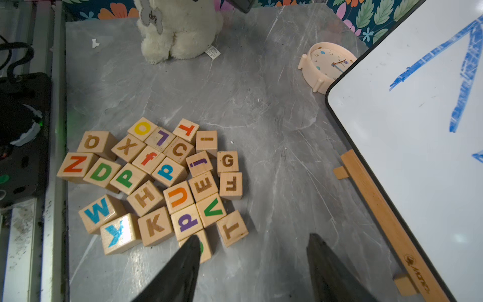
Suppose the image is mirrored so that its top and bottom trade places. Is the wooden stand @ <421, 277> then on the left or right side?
right
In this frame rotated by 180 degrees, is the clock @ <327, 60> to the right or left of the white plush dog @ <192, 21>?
left
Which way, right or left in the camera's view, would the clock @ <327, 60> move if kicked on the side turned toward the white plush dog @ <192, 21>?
right
